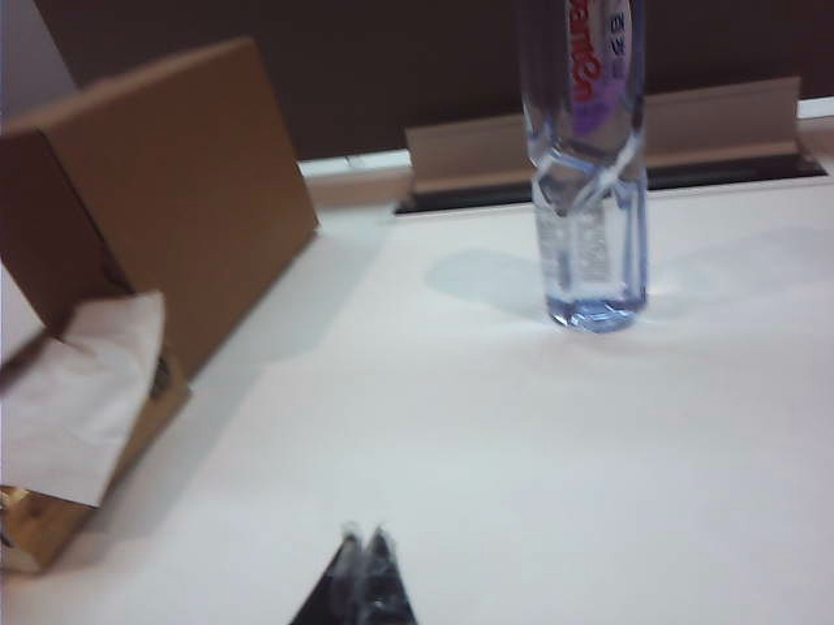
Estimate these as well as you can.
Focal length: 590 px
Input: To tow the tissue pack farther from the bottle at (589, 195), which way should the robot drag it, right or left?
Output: left
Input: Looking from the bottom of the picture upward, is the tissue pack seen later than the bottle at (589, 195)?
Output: no
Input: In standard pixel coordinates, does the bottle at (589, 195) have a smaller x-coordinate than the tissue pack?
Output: no
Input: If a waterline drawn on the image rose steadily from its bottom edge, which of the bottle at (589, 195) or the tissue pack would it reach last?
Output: the bottle
